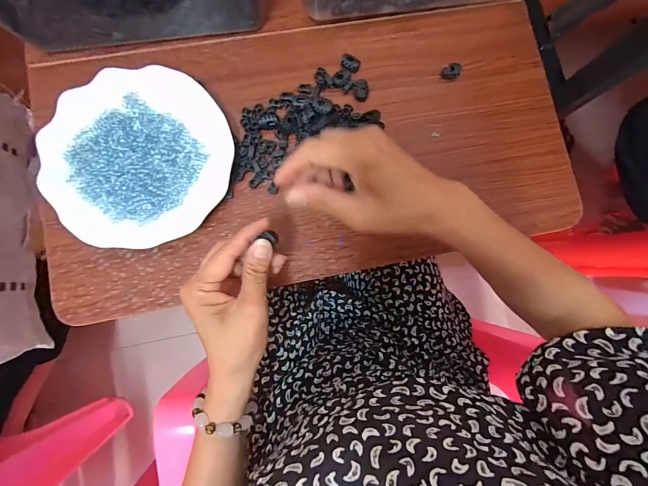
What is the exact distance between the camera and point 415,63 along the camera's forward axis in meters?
0.387

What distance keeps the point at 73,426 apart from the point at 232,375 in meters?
0.614

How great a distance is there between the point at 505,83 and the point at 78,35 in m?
0.474

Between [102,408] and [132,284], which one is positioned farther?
[102,408]

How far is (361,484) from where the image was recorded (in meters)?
0.202

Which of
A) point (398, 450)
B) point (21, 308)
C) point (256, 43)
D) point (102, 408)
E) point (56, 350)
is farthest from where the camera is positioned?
point (102, 408)

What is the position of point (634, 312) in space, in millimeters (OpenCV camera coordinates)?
(923, 206, 969)

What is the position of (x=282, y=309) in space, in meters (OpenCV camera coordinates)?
(-0.056, 0.091, 0.444)

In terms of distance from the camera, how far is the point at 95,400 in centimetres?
74.4

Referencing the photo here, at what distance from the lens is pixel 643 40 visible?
0.315 meters

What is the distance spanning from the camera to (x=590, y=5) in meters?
0.382

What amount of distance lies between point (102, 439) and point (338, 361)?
0.608 m

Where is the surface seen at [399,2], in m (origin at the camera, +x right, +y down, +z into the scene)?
(0.084, -0.269, 0.364)

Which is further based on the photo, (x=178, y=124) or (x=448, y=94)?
(x=448, y=94)

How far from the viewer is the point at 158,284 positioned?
0.338 meters

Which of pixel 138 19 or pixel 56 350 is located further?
pixel 56 350

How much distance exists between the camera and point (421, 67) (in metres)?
0.386

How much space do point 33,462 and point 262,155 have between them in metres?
0.646

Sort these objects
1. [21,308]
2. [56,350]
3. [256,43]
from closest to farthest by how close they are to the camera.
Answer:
[256,43]
[21,308]
[56,350]

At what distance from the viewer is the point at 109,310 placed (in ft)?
1.104

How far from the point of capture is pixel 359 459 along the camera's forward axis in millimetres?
214

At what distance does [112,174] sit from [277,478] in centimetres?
31.0

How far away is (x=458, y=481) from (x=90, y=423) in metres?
0.764
